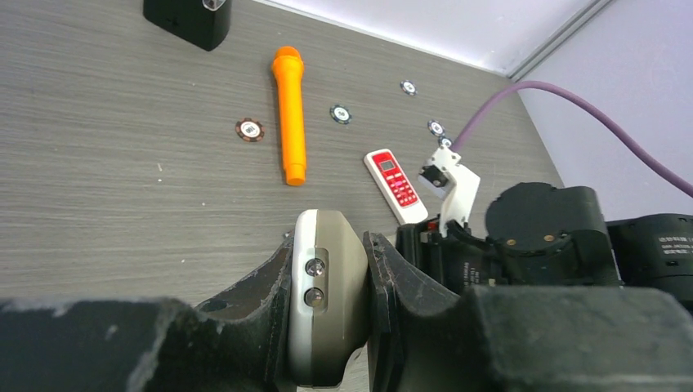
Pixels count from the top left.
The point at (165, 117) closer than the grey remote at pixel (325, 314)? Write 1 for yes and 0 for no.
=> 0
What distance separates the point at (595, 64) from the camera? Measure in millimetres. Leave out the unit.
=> 832
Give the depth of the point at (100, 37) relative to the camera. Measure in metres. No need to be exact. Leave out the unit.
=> 0.46
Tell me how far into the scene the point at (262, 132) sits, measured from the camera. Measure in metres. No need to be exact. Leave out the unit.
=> 0.51
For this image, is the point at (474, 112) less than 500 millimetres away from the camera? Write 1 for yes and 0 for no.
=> 0
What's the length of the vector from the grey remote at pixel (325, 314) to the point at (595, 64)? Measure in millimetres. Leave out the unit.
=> 1014
